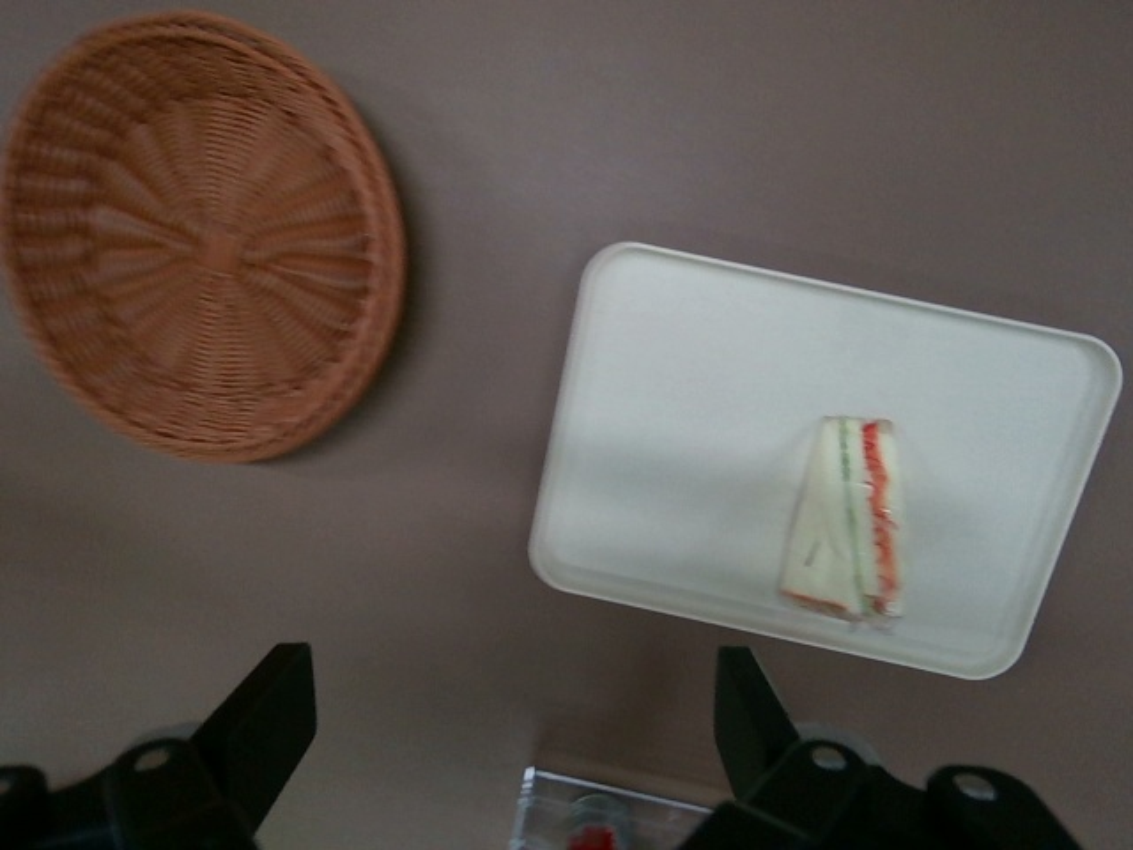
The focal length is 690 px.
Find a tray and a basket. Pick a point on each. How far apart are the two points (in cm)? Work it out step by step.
Tray: pixel (705, 370), depth ≈ 49.9 cm
Basket: pixel (206, 238), depth ≈ 50.1 cm
Offset across the image ≈ 37.8 cm
Depth offset = 50.1 - 49.9 = 0.2 cm
Distance = sqrt(offset across the image^2 + depth offset^2) = sqrt(37.8^2 + 0.2^2) = 37.8 cm
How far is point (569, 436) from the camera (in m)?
0.518
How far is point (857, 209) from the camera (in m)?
0.469
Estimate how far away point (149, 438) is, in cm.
49.4
